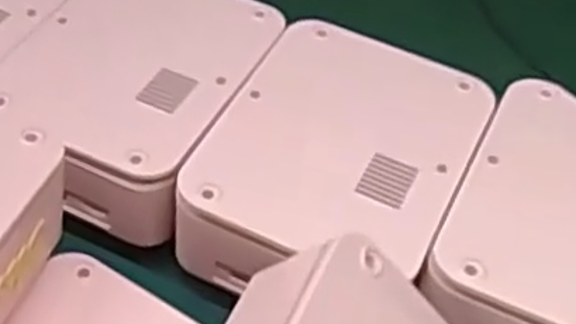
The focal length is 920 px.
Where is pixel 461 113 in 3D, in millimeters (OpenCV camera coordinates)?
(72, -20, 398)

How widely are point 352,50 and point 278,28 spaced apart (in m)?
0.036

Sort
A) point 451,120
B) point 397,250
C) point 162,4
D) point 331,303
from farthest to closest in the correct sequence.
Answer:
point 162,4, point 451,120, point 397,250, point 331,303

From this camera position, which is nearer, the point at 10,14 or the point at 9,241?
the point at 9,241

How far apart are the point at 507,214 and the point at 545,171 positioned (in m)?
0.031

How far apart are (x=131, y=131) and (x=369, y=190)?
0.322 ft

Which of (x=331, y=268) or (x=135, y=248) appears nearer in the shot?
(x=331, y=268)

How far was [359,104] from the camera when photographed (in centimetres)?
39.6

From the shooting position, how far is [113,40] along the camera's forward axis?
416 millimetres

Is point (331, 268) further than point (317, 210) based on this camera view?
No

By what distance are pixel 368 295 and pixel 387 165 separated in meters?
0.080

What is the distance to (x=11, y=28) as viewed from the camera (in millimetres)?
415

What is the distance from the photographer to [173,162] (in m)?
0.364

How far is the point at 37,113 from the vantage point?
0.373 metres

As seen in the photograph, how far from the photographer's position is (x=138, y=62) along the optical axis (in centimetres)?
40.5

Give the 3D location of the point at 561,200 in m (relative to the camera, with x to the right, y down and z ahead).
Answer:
(0.104, 0.015, 0.370)

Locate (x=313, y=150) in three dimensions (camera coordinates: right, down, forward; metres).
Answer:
(0.010, -0.005, 0.376)

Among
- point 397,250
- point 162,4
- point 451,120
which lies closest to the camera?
point 397,250

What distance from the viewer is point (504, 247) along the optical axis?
0.348m

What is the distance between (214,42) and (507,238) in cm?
15.4

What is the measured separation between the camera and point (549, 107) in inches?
15.97

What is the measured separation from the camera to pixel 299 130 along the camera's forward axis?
0.383 metres

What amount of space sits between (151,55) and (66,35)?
0.138 feet
